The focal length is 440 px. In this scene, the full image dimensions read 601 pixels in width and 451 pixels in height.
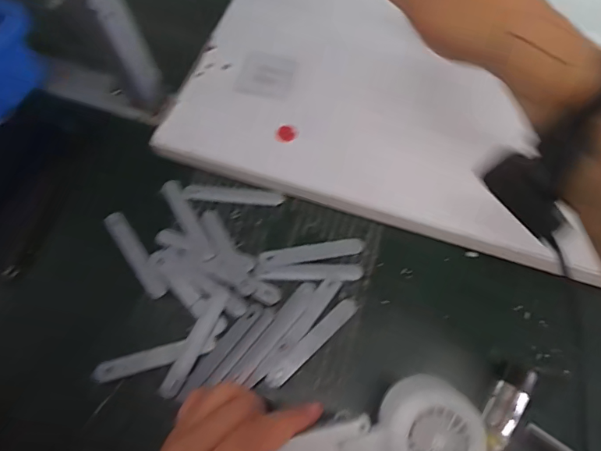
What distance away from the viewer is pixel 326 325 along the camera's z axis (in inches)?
14.96

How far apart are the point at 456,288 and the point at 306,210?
0.16 meters

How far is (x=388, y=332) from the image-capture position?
37.9 cm

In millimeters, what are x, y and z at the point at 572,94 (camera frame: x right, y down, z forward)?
(152, -73, 239)

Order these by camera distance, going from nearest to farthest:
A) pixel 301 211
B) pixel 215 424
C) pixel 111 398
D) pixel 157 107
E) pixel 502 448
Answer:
pixel 215 424 < pixel 502 448 < pixel 111 398 < pixel 301 211 < pixel 157 107

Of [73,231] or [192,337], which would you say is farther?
[73,231]

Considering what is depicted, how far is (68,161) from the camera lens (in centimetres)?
45.9

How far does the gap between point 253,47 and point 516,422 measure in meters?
0.42

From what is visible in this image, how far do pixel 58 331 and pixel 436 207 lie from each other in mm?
386

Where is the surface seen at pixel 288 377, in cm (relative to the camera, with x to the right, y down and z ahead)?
(-0.9, 12.4, 36.4)

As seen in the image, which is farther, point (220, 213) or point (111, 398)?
point (220, 213)

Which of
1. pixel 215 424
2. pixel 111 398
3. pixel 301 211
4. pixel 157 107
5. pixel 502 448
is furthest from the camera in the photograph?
pixel 157 107

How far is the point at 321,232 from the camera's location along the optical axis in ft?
1.37

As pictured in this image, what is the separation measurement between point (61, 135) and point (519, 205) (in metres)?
0.43

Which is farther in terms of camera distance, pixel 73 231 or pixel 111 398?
pixel 73 231

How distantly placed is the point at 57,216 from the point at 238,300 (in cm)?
19.4

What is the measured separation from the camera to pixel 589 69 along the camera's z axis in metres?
0.23

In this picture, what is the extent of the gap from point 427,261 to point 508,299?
0.252 feet

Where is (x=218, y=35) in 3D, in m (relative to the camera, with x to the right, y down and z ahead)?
(-0.087, -0.204, 0.484)

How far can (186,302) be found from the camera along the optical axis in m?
0.40

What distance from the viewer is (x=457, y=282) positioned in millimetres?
392

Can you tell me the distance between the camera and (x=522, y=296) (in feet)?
1.25

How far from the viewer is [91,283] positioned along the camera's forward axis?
1.489ft
